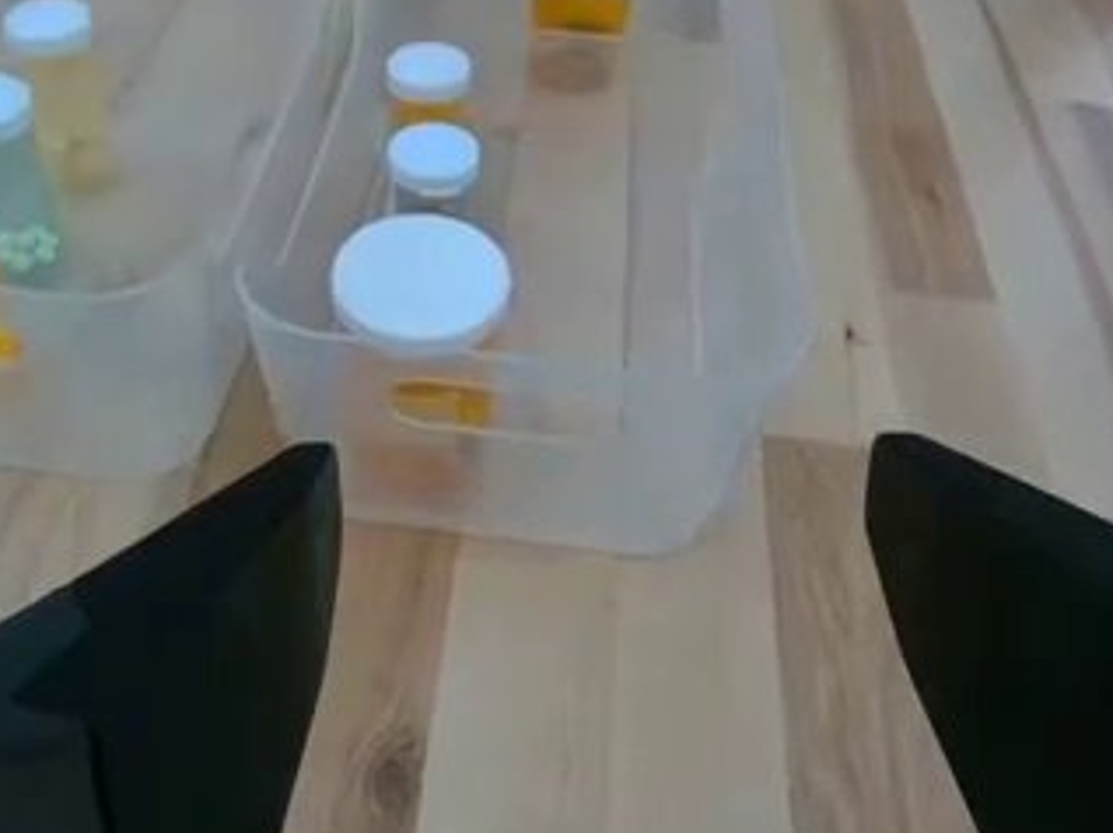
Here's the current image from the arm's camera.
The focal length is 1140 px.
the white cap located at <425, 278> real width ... 4.4 cm
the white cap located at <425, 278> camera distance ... 28.6 cm
